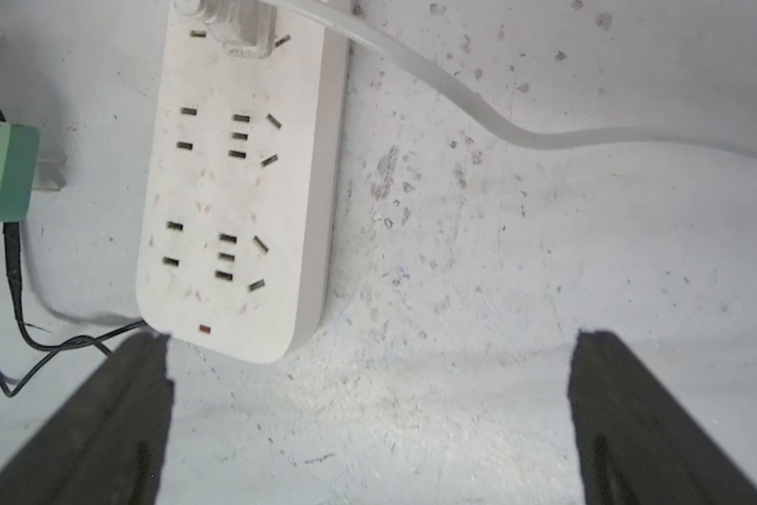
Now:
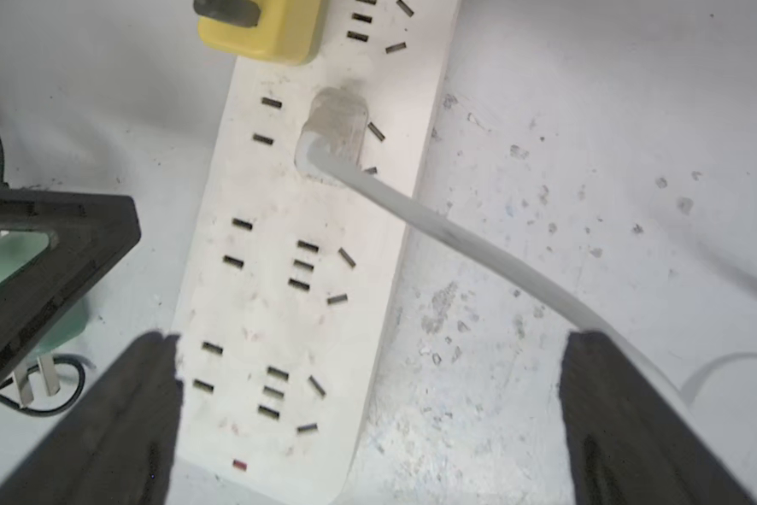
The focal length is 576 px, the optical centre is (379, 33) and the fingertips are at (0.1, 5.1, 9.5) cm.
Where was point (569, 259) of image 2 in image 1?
[498, 99]
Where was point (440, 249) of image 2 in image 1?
[378, 117]
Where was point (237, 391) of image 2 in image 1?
[198, 261]
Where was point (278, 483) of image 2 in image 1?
[237, 340]
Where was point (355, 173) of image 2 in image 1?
[269, 39]
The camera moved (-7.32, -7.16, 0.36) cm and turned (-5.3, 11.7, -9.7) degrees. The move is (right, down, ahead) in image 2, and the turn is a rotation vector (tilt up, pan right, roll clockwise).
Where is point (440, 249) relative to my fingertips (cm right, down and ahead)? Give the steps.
Same point in image 1: (378, 117)
Lens distortion: small
Without the rotation = (378, 117) rotated by (5.3, -11.7, 9.7) degrees = (250, 53)
Shift in y = 53 − 249 = -196 px
Pixels from centre = 53 − 33 = 20 px
Depth = (focal length × move down − pixels from centre × move ahead) / shift = (576 × (-7.16) − 20 × 0.36) / (-196) = (-4124.16 − 7.2) / (-196) = -4131.36 / (-196) = 21.1 cm
Right of the camera ≈ 2.2 cm
Down from the camera ≈ 7.4 cm
From the fingertips = (right, down, depth) − fingertips = (2.2, 7.4, 21.1) − (0.1, 5.1, 9.5) = (2.1, 2.3, 11.6) cm
Between the fingers? no
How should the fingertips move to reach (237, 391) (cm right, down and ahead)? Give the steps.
Same point in image 1: (198, 261)
Lens distortion: small
Without the rotation = (198, 261) rotated by (5.3, -11.7, 9.7) degrees = (31, 174)
Shift in y = 174 − 391 = -217 px
Pixels from centre = 174 − 33 = 141 px
Depth = (focal length × move down − pixels from centre × move ahead) / shift = (576 × (-7.16) − 141 × 0.36) / (-217) = (-4124.16 − 50.76) / (-217) = -4174.92 / (-217) = 19.2 cm
Right of the camera ≈ -4.7 cm
Down from the camera ≈ 11.2 cm
From the fingertips = (right, down, depth) − fingertips = (-4.7, 11.2, 19.2) − (0.1, 5.1, 9.5) = (-4.8, 6.1, 9.7) cm
Between the fingers? no
